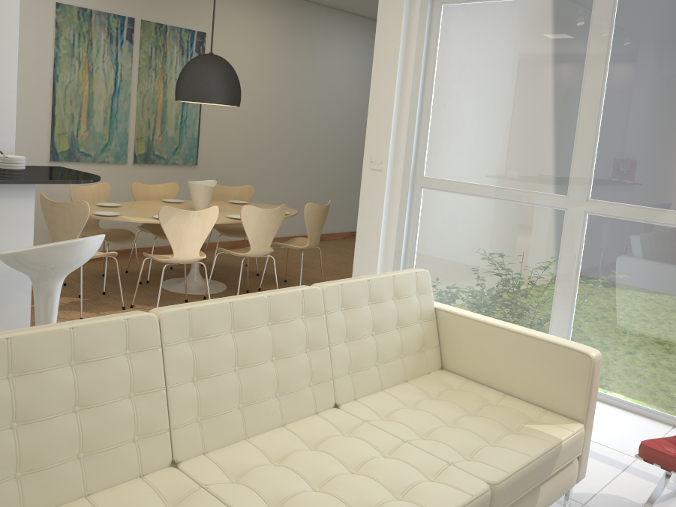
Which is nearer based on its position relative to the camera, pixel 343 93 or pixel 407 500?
pixel 407 500

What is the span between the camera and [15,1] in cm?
353

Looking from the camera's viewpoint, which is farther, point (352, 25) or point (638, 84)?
point (352, 25)

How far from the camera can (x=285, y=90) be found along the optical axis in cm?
839

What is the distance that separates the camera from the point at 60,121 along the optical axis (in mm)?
6309

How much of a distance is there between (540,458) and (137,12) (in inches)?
235

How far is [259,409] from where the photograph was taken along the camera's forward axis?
247cm

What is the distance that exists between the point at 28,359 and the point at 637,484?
2864 millimetres

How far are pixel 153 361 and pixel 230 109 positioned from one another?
6.04 metres

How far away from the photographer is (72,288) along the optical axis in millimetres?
5796

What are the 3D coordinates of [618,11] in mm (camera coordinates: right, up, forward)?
(1747, 1506, 4090)

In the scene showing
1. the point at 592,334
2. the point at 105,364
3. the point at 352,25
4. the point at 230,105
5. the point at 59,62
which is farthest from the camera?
the point at 352,25

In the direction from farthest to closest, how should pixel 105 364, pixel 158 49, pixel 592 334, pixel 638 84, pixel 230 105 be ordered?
pixel 158 49 → pixel 230 105 → pixel 592 334 → pixel 638 84 → pixel 105 364

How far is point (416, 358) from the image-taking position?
3.20 m

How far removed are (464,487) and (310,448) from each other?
0.55 m

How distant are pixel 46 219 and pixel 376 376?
3.23 meters

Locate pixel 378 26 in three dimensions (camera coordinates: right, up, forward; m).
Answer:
(0.32, 1.79, 5.15)

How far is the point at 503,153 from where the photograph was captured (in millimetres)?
4695

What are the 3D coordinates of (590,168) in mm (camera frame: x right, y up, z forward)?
(1625, 549, 4287)

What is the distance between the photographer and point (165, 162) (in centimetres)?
727

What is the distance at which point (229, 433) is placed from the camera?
2365mm

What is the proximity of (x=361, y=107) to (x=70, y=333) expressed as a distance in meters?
7.99

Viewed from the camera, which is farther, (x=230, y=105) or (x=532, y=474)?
(x=230, y=105)
